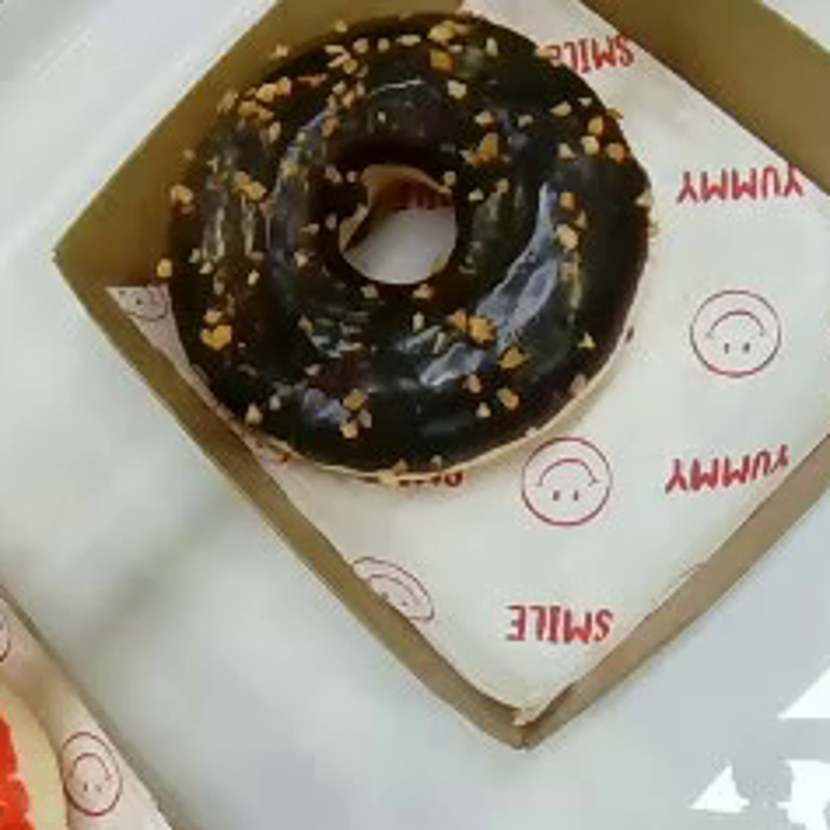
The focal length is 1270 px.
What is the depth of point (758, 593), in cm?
23.5
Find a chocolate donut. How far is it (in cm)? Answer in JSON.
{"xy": [362, 372], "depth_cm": 23.0}
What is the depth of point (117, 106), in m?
0.283
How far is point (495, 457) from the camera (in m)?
0.250
